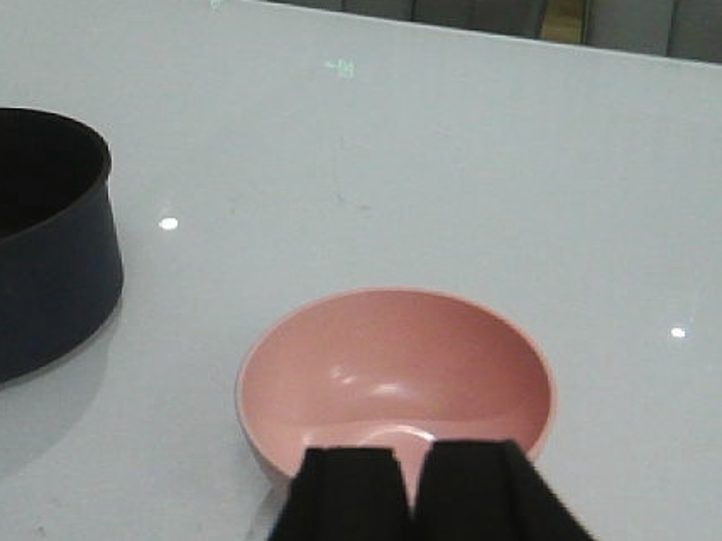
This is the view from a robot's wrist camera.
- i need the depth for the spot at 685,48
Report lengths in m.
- roughly 1.132 m
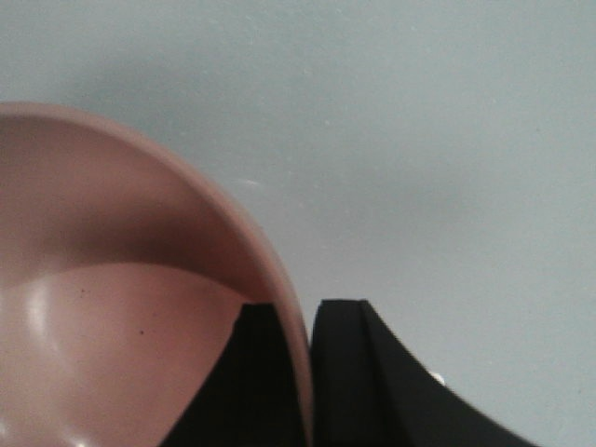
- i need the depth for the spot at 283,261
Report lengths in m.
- roughly 0.205 m
